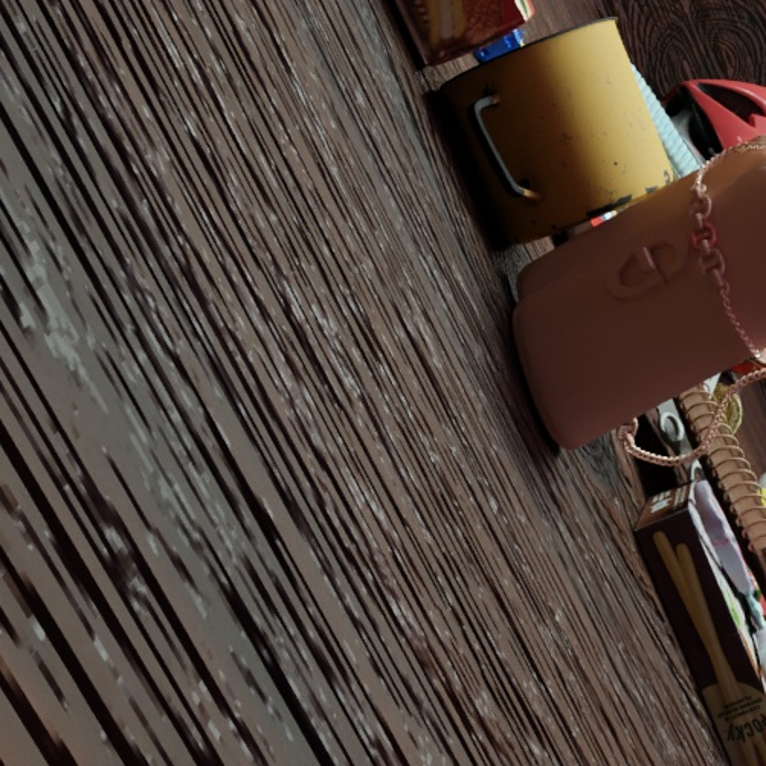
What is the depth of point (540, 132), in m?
0.681
